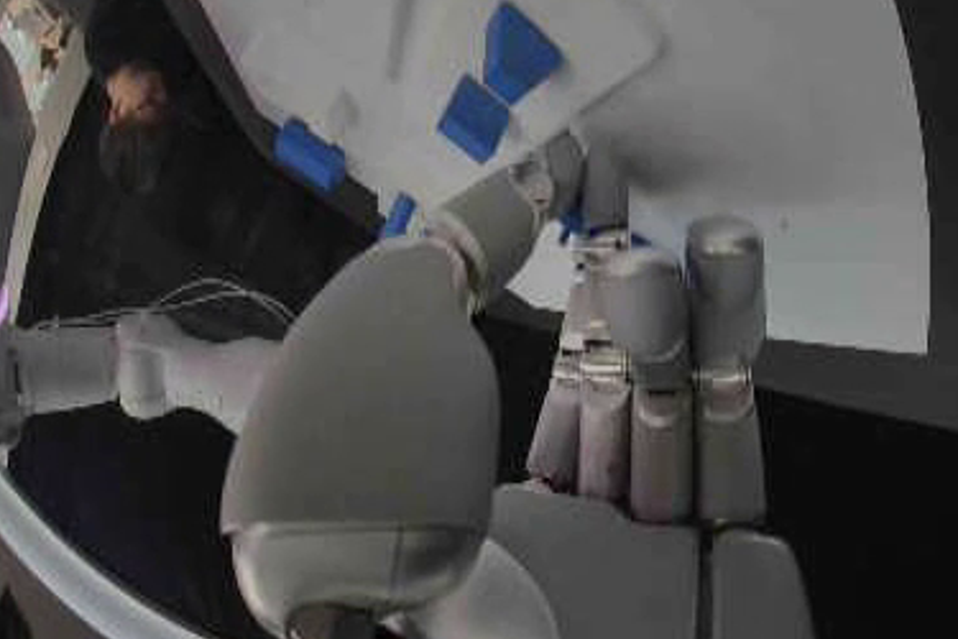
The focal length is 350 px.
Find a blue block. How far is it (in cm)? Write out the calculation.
Position in the image: (519, 57)
Opposite edges: (485, 28), (538, 80)
Size in pixels = √((538 - 485)² + (80 - 28)²) = 74 px
Physical size ≈ 1.8 cm
Depth = focal length × physical size / size in pixels = 350 × 1.8 / 74 = 8.5 cm
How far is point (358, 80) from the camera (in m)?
0.15
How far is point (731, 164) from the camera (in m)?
0.09
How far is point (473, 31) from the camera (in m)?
0.09
